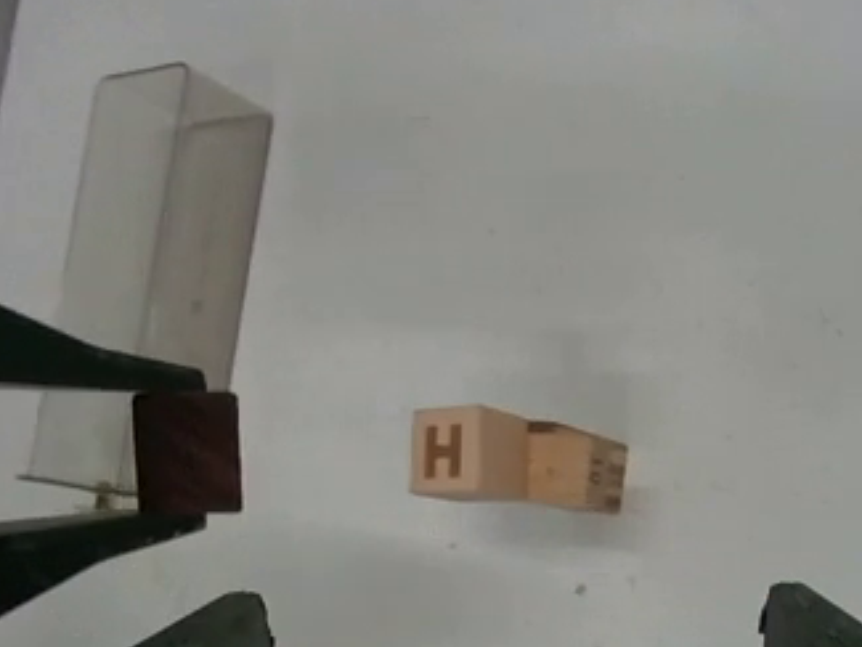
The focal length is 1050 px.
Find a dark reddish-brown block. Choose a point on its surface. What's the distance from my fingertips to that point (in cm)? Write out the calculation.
Where the fingertips would meet: pixel (514, 610), depth ≈ 14.9 cm
Dark reddish-brown block: pixel (184, 428), depth ≈ 25.3 cm
Ahead = object depth - fingertip depth = 25.3 - 14.9 = 10.4 cm
Right of the fingertips ≈ -8.4 cm
Down from the fingertips ≈ -3.0 cm
Straight-line distance = √(ahead² + right² + down²) = √(10.4² + (-8.4)² + (-3.0)²) = 13.7 cm
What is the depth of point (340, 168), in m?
0.546
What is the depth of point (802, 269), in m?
0.407
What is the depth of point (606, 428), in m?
0.443
